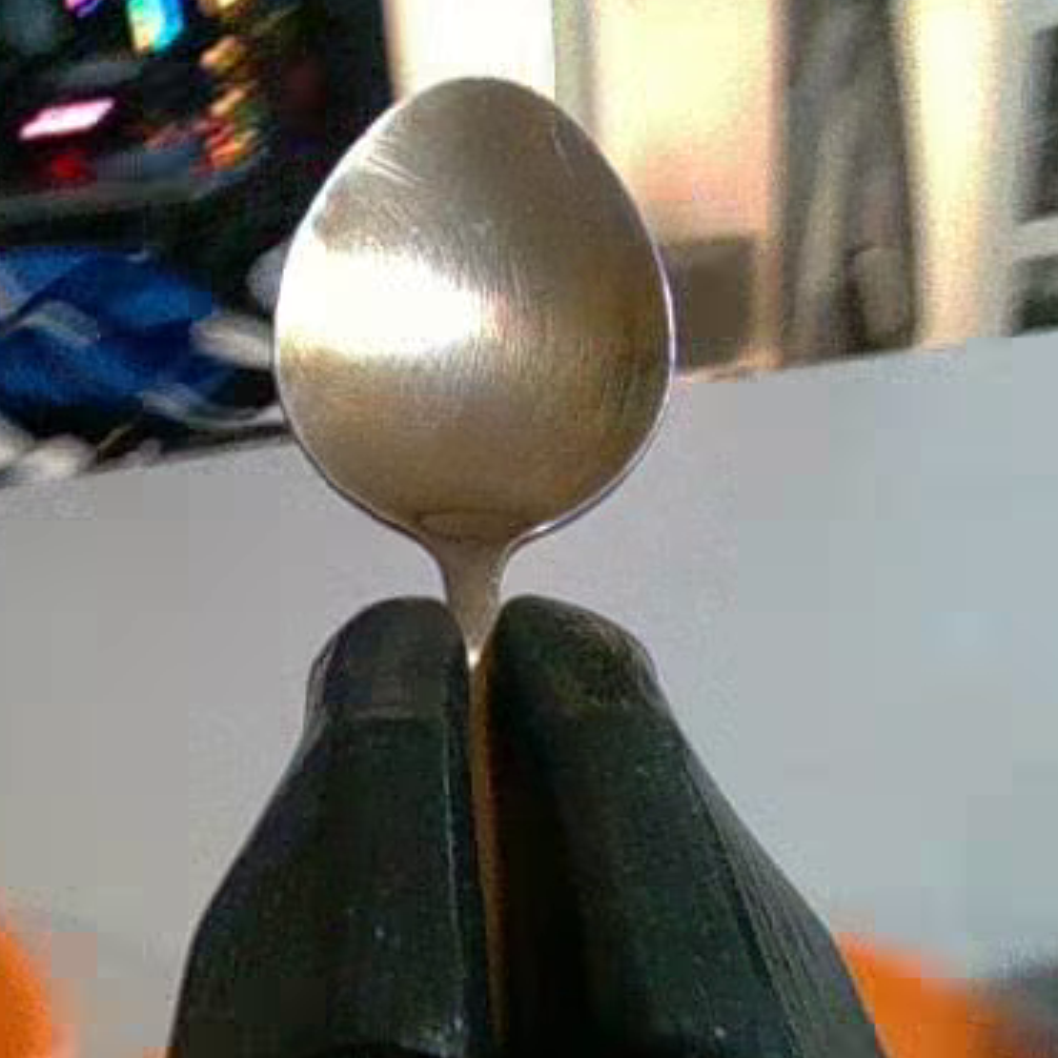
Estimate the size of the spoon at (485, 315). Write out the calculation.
Real span ≈ 4.7 cm
Opposite edges: (339, 487), (611, 167)
Apparent span = √((611 - 339)² + (487 - 167)²) = 420 px
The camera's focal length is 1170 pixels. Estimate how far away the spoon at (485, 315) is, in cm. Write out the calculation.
Depth = focal length · real span / apparent span = 1170 · 4.7 / 420 = 13.1 cm
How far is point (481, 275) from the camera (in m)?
0.126
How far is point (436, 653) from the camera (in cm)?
9.1
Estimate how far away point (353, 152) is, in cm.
13.5
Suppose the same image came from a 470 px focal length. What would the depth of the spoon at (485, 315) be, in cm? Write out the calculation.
Depth = focal length · real span / apparent span = 470 · 4.7 / 420 = 5.3 cm
